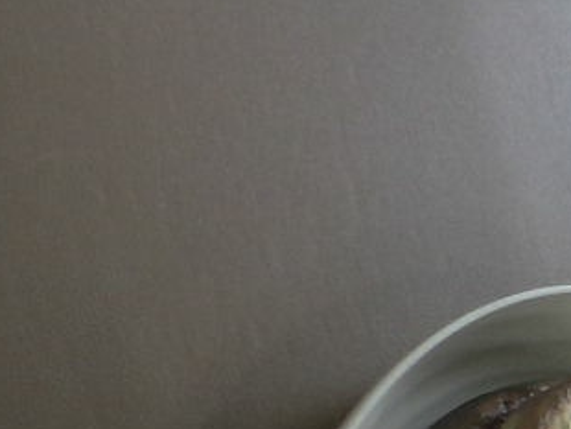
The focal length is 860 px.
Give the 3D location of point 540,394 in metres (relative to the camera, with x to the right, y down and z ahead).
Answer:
(0.056, 0.039, 0.190)

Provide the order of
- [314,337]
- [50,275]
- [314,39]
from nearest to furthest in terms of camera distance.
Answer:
1. [50,275]
2. [314,337]
3. [314,39]

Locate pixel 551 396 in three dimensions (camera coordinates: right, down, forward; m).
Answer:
(0.056, 0.039, 0.184)

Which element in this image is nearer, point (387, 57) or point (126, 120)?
point (126, 120)

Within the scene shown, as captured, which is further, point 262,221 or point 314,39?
point 314,39

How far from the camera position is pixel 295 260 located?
0.693ft

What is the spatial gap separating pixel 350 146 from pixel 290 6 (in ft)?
0.135

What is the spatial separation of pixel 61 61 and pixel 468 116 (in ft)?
0.383

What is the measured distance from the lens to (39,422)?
17.4cm

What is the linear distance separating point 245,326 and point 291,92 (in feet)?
0.208

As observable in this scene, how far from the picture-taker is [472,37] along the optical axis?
0.258m

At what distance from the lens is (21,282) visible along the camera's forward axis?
18.0 centimetres

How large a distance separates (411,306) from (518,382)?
32 mm

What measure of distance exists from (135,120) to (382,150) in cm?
6.9

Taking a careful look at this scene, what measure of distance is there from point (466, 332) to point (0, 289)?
104mm

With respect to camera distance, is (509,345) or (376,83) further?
(376,83)

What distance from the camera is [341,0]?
0.239 m

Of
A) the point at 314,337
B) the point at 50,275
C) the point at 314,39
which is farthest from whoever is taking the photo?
the point at 314,39

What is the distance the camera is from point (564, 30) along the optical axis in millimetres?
276

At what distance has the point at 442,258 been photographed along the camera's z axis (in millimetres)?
231

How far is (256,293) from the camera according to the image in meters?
0.204

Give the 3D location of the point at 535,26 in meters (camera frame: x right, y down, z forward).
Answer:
(0.077, -0.058, 0.271)

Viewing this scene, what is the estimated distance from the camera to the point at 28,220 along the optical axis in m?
0.184
